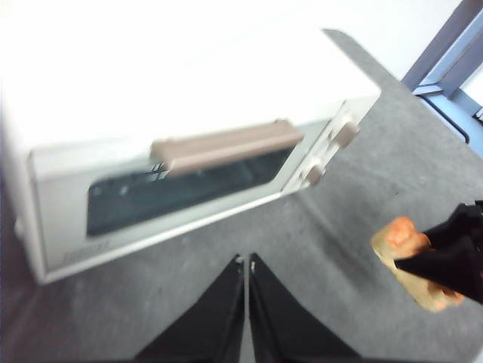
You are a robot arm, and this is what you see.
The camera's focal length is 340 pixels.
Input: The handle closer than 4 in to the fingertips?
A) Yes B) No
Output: B
